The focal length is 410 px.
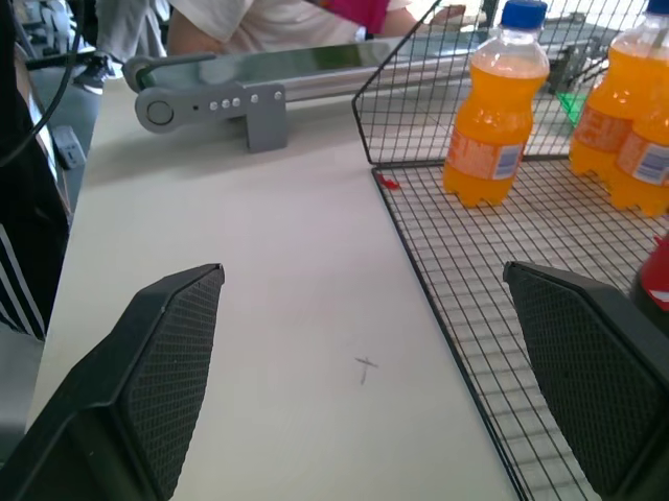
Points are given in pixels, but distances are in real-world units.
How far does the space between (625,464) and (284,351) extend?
0.674ft

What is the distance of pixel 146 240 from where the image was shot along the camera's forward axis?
12.89 inches

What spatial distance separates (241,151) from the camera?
0.44m

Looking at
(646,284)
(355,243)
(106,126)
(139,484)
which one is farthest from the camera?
(106,126)

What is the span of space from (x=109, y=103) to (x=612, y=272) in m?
0.60

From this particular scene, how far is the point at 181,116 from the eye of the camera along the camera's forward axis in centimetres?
37.9

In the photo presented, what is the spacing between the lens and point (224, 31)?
606mm

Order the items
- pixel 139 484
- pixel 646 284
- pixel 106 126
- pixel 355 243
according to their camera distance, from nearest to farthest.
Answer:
pixel 139 484
pixel 646 284
pixel 355 243
pixel 106 126

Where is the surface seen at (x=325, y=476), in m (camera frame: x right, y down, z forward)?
(-0.002, 0.111, 0.199)

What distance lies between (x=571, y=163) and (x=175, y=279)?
464 mm

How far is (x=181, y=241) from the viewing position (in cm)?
32.7

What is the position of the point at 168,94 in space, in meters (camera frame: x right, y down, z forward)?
(-0.144, -0.140, 0.366)

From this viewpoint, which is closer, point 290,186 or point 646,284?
point 646,284

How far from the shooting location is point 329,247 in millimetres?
325

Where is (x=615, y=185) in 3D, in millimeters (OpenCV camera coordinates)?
(261, -60, 373)

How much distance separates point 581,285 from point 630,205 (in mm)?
372

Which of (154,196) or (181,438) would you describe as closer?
(181,438)

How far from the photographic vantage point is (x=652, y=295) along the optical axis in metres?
0.21

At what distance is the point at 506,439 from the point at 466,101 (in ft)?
0.84

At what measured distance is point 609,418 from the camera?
66 millimetres

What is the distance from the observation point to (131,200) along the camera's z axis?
1.207ft

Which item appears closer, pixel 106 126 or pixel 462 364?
pixel 462 364

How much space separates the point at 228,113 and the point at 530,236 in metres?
0.30
